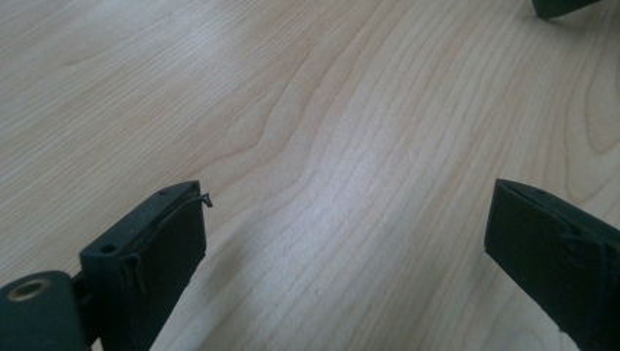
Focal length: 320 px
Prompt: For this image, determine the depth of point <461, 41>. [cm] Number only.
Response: 16.4

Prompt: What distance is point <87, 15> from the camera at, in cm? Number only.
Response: 17.9

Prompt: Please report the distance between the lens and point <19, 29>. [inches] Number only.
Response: 6.9

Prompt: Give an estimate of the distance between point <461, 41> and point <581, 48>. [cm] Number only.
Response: 5.8

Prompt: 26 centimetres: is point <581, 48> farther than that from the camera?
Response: no

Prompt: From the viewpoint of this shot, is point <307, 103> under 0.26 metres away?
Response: yes

